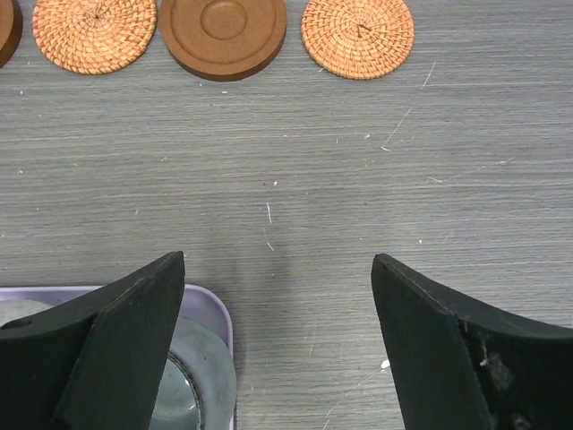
**Question:** For the next grasp on the dark brown coaster at x=221, y=39, shift left or shift right? Return JSON.
**Answer:** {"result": "left"}

**Question:** For the next grasp on the woven orange coaster at x=359, y=39, shift left or shift right? Return JSON.
**Answer:** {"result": "right"}

**Question:** At what distance from the camera does the woven orange coaster at x=359, y=39 appear in inches? Return JSON.
**Answer:** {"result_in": 11.9}

**Question:** What forward advance puts the fingertips level with the dark brown coaster at x=221, y=39 in inches? Return JSON.
**Answer:** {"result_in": 8.9}

